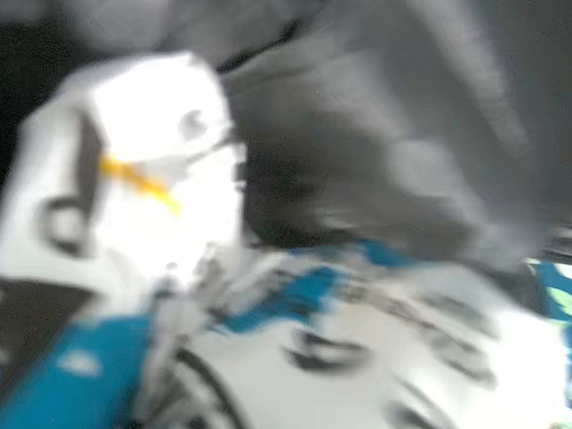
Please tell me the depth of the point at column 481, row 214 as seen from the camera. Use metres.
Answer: Close to 0.172 metres.
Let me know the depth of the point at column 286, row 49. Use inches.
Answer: Depth: 3.0 inches.
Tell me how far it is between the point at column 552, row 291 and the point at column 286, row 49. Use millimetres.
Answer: Roughly 723 millimetres.
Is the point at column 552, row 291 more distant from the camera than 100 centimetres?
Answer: No.
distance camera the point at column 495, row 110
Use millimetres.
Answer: It's roughly 147 millimetres from the lens.
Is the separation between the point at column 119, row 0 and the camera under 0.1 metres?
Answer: Yes.
